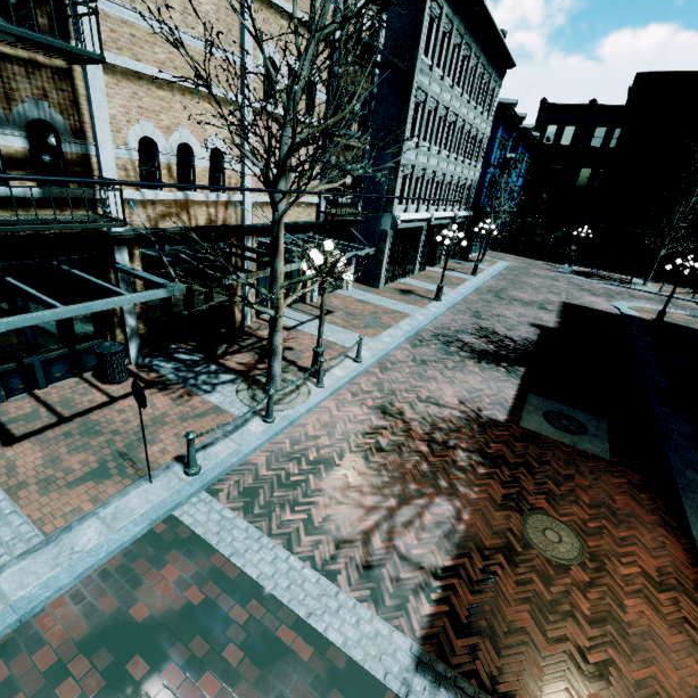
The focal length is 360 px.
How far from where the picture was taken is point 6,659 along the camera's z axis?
398 centimetres

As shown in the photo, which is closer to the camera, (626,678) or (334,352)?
(626,678)

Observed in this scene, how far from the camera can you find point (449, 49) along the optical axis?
1735 cm

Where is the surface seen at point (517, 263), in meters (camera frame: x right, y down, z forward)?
(15.22, -7.67, 33.14)

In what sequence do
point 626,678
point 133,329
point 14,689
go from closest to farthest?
point 14,689 < point 626,678 < point 133,329

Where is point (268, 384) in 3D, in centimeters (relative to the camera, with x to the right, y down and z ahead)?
(-199, 88, 896)

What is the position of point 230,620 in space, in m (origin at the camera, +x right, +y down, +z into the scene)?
(-1.52, 3.48, 4.62)

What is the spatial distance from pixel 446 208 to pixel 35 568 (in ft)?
83.6

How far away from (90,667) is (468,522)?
5.63 m

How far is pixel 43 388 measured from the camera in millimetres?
8207

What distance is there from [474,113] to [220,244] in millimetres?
20542

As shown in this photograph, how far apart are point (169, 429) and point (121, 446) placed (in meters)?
0.89

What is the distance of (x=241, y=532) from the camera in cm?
575

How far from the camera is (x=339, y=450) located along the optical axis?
778cm

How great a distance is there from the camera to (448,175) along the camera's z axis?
902 inches

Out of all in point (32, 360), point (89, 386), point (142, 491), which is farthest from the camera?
point (89, 386)

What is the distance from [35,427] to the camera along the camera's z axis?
7.10 metres

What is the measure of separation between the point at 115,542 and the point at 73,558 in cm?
50

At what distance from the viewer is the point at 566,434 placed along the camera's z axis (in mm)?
9385

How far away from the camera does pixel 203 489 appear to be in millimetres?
6384

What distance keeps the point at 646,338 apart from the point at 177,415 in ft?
65.3

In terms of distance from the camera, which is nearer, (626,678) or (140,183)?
(140,183)

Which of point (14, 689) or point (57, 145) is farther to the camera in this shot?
point (57, 145)
